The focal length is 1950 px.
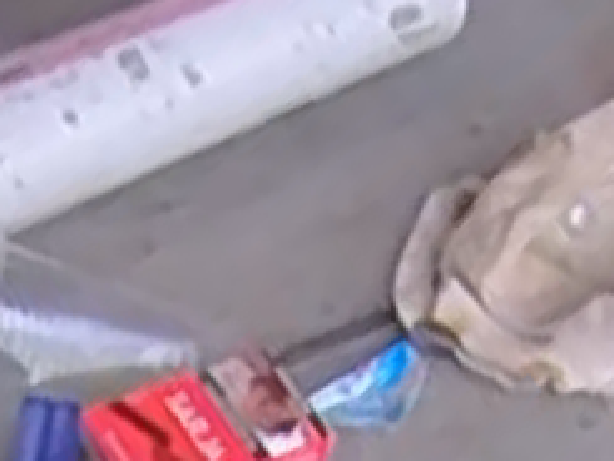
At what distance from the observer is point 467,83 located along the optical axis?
115.2 centimetres

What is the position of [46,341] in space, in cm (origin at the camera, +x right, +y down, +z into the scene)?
(-10.9, 4.7, 84.1)

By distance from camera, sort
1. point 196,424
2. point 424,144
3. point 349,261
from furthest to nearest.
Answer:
point 424,144
point 349,261
point 196,424

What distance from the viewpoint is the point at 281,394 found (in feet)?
2.745

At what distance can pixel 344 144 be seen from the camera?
103.0 cm

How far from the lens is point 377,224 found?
0.993 meters

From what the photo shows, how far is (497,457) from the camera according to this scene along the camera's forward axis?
854 mm

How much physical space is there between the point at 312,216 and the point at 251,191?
0.033 meters

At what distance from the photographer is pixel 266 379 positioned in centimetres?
84.3

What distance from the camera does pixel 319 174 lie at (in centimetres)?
100.8

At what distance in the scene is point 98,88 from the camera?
96.3 cm

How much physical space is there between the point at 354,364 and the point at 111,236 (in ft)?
0.506

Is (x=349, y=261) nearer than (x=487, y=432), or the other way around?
(x=487, y=432)

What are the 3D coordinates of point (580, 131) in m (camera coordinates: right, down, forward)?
(0.138, -0.050, 0.982)

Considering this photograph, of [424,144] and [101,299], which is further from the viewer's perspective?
[424,144]

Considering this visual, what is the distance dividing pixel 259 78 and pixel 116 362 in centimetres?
23.1

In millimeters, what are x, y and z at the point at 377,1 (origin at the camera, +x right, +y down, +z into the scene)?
(38, -125, 1073)

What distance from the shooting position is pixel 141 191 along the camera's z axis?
99.6cm

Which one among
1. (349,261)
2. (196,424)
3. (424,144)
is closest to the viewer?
(196,424)

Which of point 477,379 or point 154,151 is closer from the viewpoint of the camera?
point 477,379

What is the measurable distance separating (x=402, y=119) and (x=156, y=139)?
15.4 centimetres

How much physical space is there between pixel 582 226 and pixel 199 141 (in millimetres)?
199

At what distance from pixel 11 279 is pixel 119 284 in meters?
0.091
